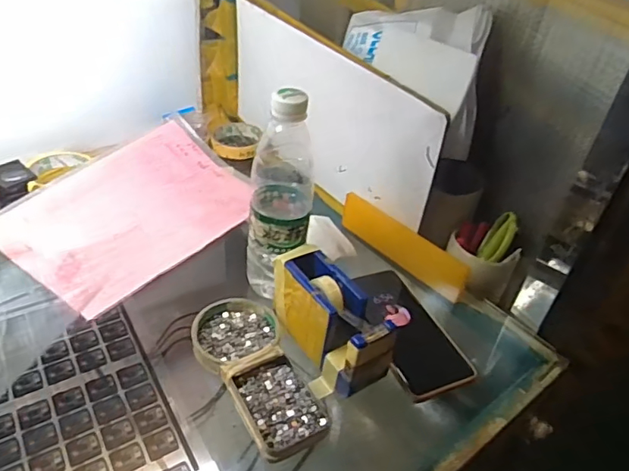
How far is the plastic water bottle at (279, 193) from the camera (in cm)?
52.0
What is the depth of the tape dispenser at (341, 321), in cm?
49.3
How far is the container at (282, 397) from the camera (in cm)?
45.6
